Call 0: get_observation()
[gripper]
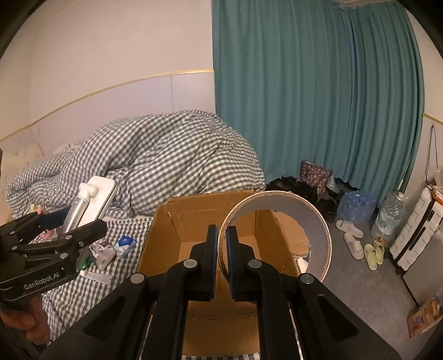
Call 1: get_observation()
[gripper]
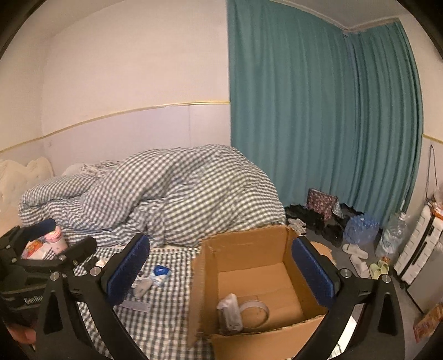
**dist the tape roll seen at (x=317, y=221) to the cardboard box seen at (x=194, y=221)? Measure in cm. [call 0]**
~34 cm

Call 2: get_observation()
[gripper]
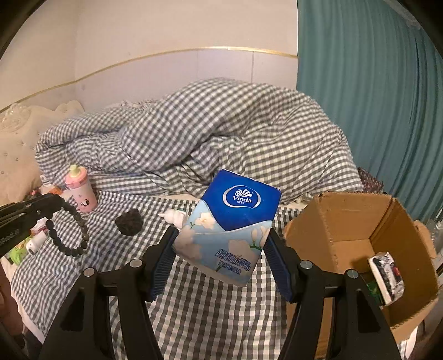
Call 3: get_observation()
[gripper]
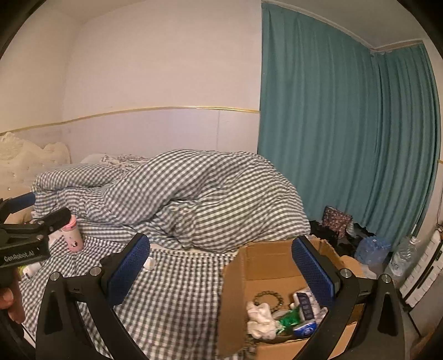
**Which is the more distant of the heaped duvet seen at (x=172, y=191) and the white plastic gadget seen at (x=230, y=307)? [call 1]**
the heaped duvet

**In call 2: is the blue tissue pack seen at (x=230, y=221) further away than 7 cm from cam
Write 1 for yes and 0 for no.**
1

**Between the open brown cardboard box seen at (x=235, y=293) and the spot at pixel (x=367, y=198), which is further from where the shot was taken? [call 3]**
the spot at pixel (x=367, y=198)

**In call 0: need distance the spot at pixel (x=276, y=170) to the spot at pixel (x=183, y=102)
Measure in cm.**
~115 cm

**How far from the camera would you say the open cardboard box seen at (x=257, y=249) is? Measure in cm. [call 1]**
~46 cm

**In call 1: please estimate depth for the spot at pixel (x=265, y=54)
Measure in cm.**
~118 cm

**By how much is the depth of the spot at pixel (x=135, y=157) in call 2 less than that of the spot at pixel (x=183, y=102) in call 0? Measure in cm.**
74 cm

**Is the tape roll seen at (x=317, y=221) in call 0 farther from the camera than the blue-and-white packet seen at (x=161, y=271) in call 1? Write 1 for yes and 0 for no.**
0

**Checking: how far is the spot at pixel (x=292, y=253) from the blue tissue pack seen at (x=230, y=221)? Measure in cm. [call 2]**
~4 cm

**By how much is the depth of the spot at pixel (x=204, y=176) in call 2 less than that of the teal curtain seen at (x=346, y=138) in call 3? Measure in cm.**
94 cm

